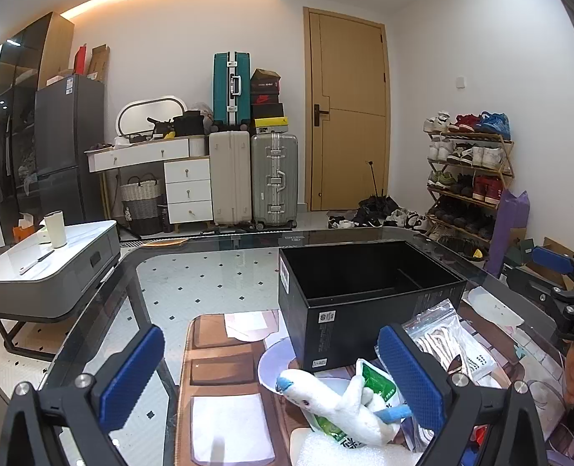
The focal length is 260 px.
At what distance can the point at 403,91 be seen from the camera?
2.076 m

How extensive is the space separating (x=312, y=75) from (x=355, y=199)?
52.01 inches

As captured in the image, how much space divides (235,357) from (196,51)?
247.0 cm

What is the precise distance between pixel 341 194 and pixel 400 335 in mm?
2511

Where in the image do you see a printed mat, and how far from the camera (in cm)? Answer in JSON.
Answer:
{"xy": [223, 390], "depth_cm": 17.7}

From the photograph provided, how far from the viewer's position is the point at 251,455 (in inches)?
4.79

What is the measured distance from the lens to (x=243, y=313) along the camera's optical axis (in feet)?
0.926

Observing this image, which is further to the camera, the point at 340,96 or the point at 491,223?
the point at 340,96

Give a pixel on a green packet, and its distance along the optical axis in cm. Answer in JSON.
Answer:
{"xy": [378, 385], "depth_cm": 15.4}

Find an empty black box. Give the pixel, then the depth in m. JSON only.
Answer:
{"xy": [369, 302], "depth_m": 0.187}

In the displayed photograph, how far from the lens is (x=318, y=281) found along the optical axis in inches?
12.05

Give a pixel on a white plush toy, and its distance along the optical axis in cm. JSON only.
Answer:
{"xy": [332, 402], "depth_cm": 13.1}

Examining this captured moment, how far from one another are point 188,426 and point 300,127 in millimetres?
2385

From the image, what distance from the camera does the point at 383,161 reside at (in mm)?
2488

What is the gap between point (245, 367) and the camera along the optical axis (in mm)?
205

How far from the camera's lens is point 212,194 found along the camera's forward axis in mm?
1806

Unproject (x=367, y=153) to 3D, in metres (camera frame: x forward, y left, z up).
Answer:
(2.428, -0.821, 0.815)

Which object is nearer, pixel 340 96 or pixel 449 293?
pixel 449 293

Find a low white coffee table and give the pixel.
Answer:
[49, 265]

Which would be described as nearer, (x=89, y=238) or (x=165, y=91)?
(x=89, y=238)

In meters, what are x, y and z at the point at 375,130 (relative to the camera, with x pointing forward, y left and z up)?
(2.367, -0.911, 1.062)

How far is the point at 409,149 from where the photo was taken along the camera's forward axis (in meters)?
2.172
